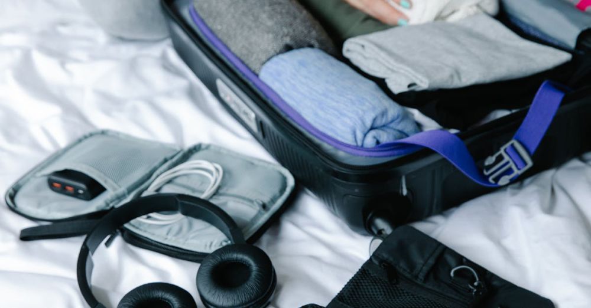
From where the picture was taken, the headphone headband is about 86.1 centimeters away.
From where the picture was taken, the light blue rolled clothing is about 88.9 centimeters away.
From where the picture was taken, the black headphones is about 79.4 centimeters away.
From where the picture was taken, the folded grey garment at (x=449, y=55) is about 92.5 centimeters away.
